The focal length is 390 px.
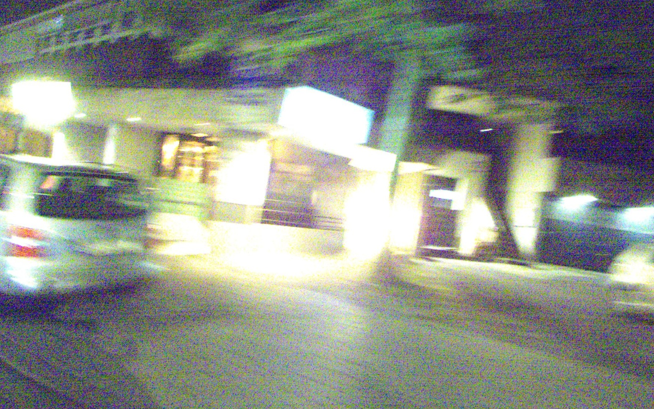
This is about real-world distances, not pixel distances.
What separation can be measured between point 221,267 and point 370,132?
160 inches

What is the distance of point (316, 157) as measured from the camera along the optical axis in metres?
13.7

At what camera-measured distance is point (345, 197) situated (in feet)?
42.5

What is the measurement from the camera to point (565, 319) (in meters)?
7.05

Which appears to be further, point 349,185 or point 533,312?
point 349,185

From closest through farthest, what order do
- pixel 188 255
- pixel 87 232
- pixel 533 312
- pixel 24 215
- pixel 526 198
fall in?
pixel 24 215, pixel 87 232, pixel 533 312, pixel 188 255, pixel 526 198

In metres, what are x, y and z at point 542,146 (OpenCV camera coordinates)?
(7.83, -2.02, 14.40)

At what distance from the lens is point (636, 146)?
17152 millimetres

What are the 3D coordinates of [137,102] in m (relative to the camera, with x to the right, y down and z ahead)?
(-4.40, -2.27, 9.20)

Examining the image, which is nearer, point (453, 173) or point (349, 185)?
point (349, 185)

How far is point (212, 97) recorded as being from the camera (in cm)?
797

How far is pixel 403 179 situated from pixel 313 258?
314cm

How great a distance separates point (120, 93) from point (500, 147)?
1578 centimetres

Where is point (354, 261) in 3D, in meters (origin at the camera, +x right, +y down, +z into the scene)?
(0.66, 1.35, 9.63)

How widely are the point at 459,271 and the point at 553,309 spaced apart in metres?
3.45

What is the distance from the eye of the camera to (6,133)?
1823 cm

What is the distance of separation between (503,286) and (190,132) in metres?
8.66

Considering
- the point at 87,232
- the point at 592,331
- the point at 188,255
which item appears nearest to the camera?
the point at 87,232

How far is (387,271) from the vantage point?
7.37m

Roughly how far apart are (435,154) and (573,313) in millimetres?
4439

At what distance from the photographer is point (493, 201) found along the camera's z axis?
17444 millimetres

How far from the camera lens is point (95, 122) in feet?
39.7
